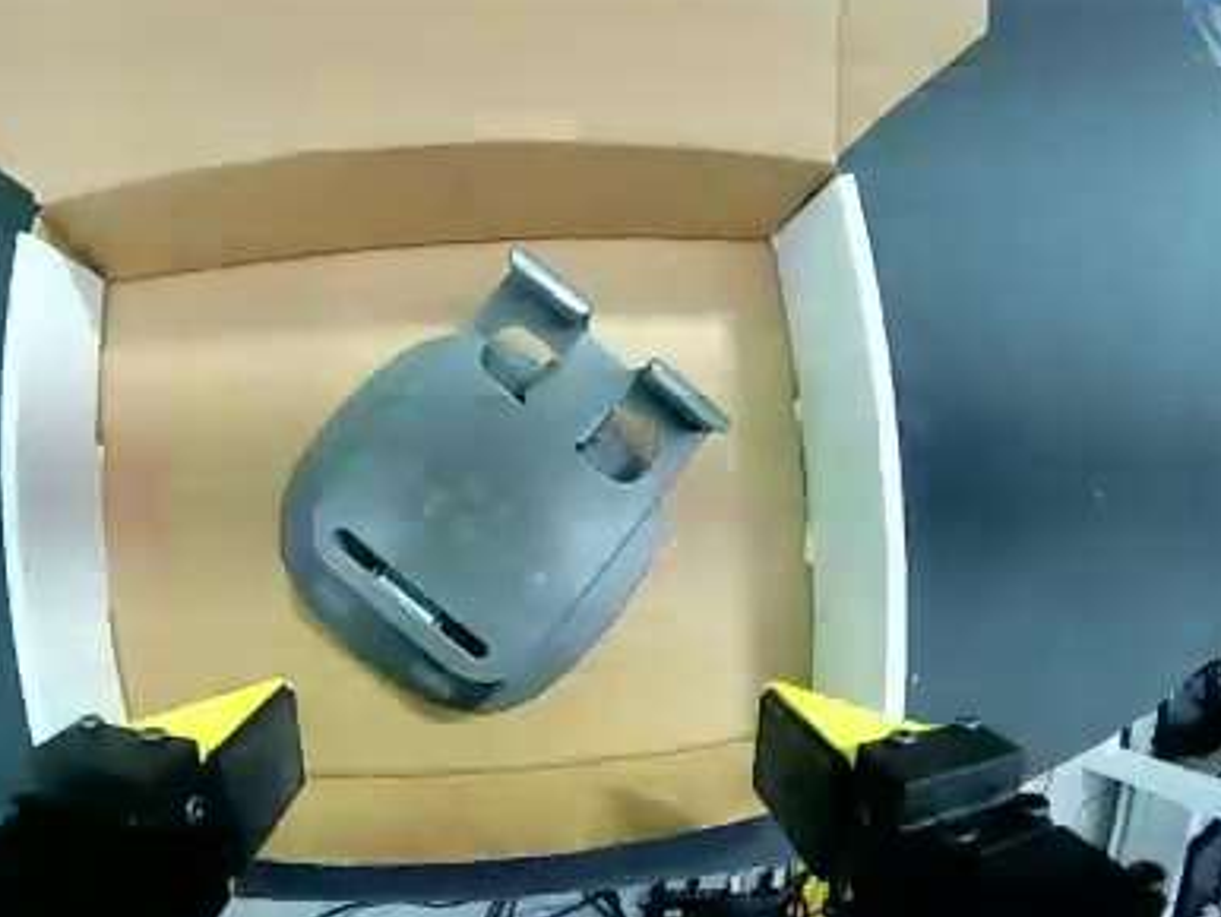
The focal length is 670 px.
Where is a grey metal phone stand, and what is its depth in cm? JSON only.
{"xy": [463, 520], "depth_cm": 13.8}
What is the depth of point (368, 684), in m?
0.153
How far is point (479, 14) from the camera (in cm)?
10.8
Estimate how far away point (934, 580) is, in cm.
16.8
